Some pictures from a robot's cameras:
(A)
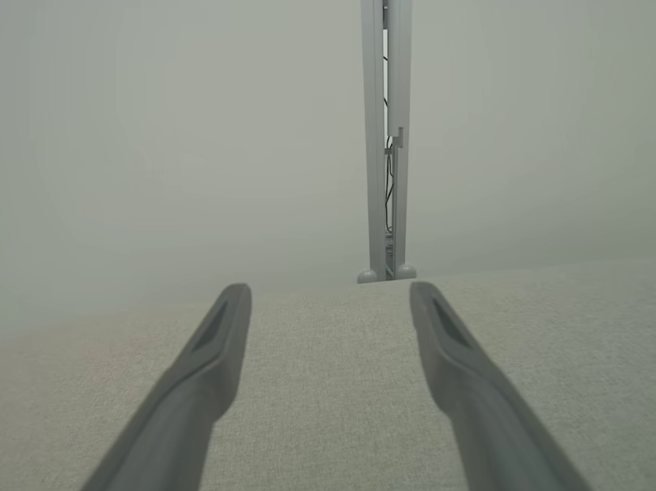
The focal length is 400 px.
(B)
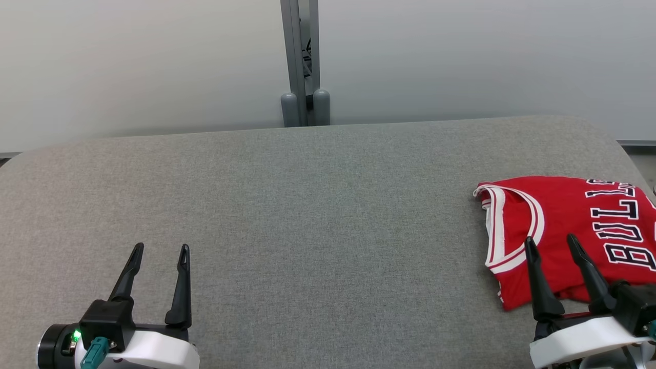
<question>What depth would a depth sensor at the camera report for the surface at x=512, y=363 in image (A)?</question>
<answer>316 mm</answer>
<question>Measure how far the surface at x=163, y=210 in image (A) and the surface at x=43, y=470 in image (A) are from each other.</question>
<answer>518 mm</answer>
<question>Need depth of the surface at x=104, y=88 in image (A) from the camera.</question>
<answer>644 mm</answer>
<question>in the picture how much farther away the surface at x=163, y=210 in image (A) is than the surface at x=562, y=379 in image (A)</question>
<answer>429 mm</answer>
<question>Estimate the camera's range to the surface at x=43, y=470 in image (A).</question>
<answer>265 mm</answer>
